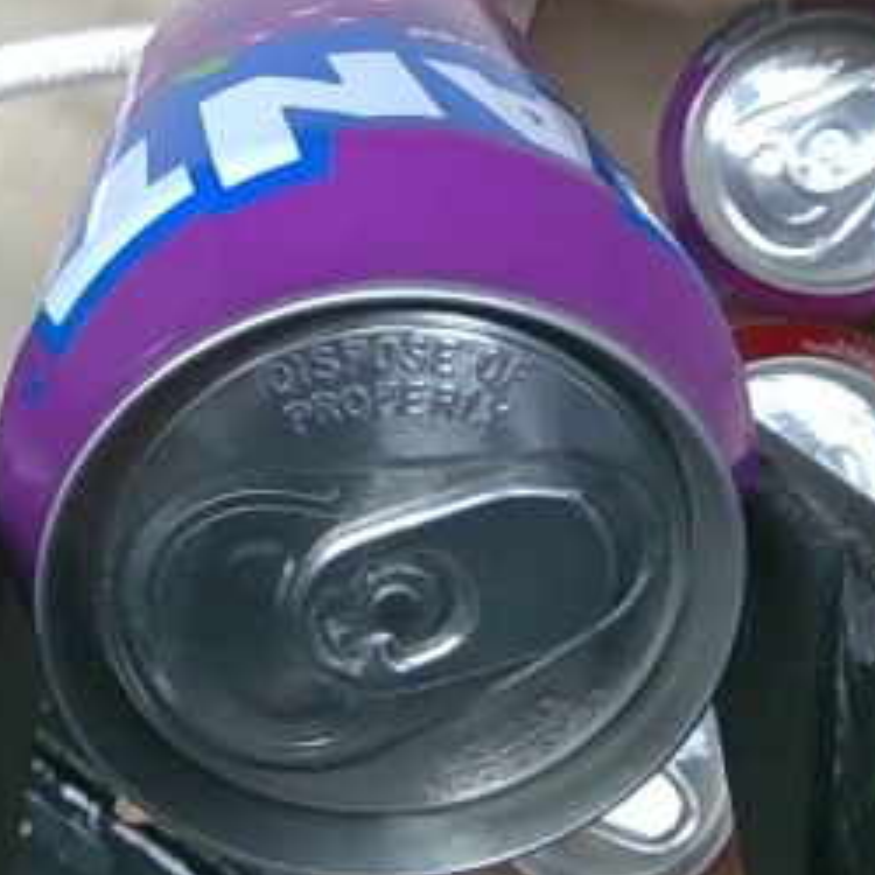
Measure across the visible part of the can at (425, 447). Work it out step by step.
Real size ≈ 6.2 cm
Edge pixels: (47, 294), (741, 576)
Size in pixels = sqrt((741 - 47)^2 + (576 - 294)^2) = 749 px
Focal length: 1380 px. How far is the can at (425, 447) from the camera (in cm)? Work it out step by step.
Depth = focal length * real size / size in pixels = 1380 * 6.2 / 749 = 11.4 cm
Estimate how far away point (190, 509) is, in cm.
10.5
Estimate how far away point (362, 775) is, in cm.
11.4
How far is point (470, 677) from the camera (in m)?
0.112
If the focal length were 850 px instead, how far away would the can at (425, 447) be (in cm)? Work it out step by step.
Depth = focal length * real size / size in pixels = 850 * 6.2 / 749 = 7.0 cm
